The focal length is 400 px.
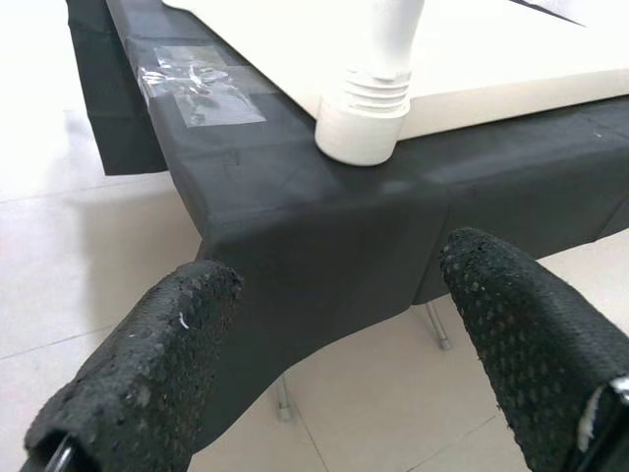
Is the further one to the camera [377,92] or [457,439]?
[457,439]

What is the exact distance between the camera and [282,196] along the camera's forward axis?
0.787 ft

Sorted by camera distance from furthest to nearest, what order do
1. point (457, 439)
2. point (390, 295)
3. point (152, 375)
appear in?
point (457, 439), point (390, 295), point (152, 375)

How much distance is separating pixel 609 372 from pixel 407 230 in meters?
0.219

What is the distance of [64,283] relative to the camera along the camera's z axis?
3.109 feet

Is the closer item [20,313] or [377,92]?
[377,92]

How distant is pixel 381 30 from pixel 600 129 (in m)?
0.285

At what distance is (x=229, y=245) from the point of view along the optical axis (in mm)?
217

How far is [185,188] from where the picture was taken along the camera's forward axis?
0.820 feet

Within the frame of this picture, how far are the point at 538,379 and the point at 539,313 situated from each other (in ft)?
0.036

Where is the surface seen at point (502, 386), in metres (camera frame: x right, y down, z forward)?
(0.035, 0.028, 0.076)

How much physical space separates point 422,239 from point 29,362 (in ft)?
2.905

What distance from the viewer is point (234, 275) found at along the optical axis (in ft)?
0.335

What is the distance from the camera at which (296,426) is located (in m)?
0.820

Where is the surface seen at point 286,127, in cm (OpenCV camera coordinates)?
(-2.5, -8.2, 29.7)

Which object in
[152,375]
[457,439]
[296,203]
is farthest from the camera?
[457,439]

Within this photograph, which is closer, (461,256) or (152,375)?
(152,375)

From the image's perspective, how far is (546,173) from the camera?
31.8cm

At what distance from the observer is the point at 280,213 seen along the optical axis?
0.757 feet

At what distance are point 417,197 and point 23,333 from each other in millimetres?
944

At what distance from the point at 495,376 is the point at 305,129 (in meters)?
0.250

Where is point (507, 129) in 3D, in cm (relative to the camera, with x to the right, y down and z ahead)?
(16.6, -9.6, 35.2)

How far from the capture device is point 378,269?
28.4 cm
